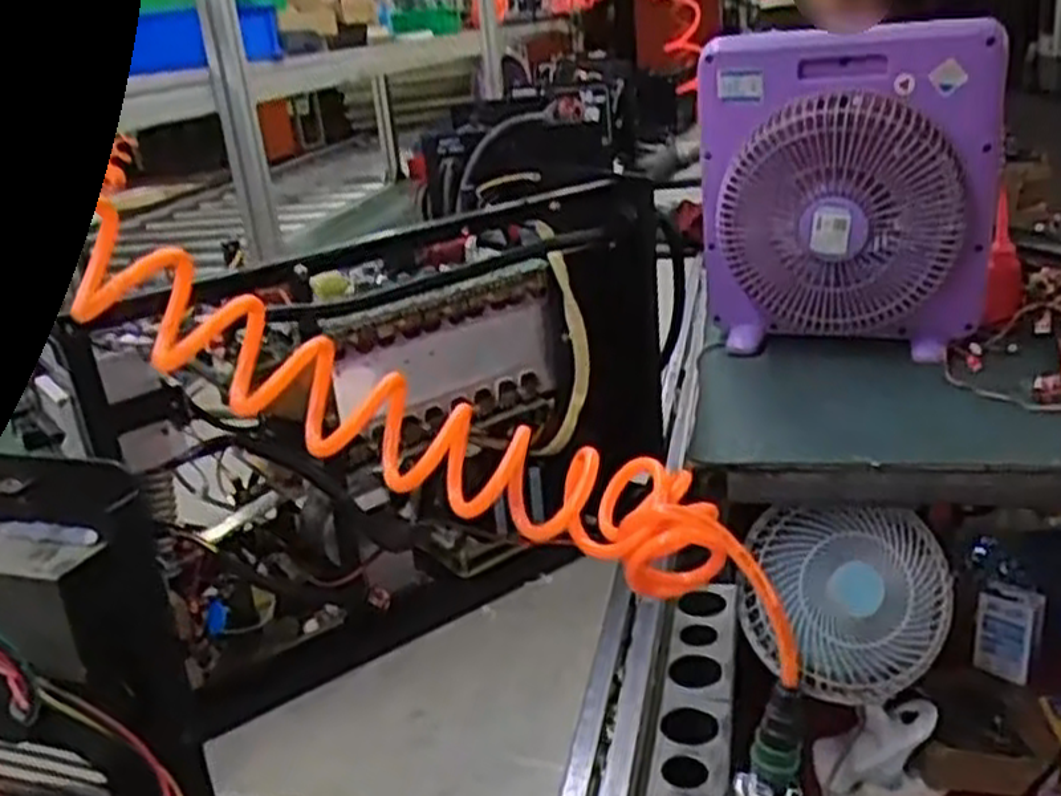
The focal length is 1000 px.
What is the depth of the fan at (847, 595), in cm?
104.4
